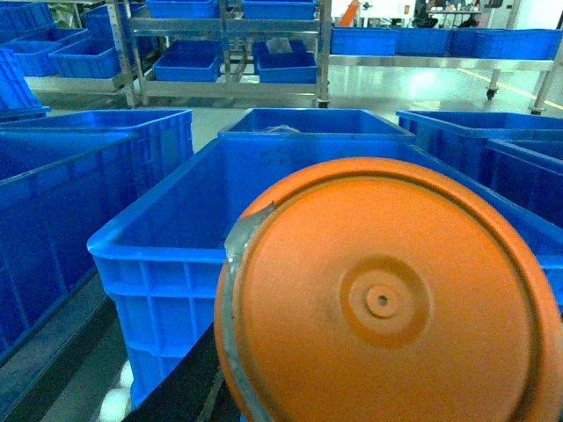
Q: How far away from the viewer does the surface at 33,381 sit?
[1] 0.519 metres [2] 0.300 metres
A: 2
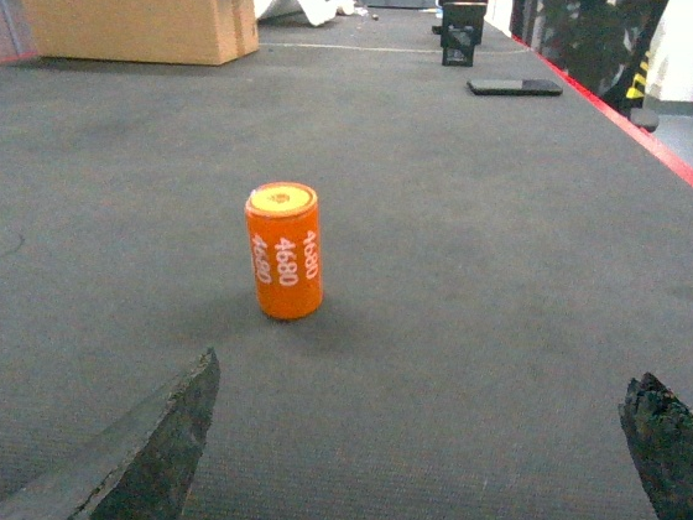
Q: How far away from the viewer does the surface at 371,133 sit?
[1] 0.717 metres [2] 0.463 metres
A: 1
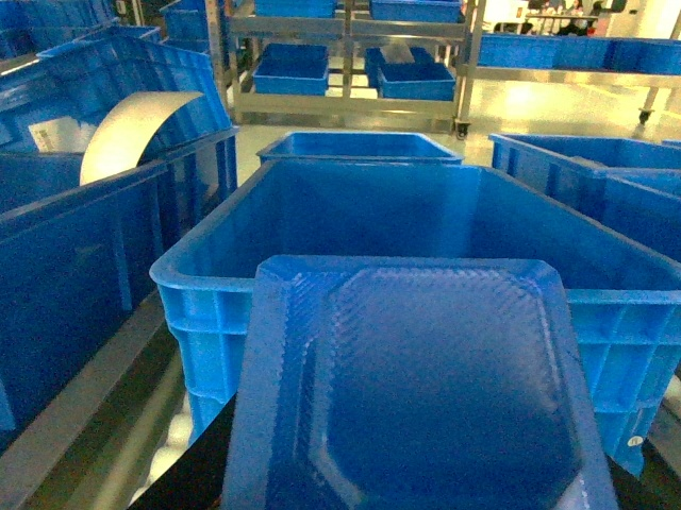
Q: How far away from the viewer does the curved white sheet at 133,132 sit?
[1] 0.946 metres [2] 0.296 metres [3] 1.692 metres [4] 0.529 metres
A: 4
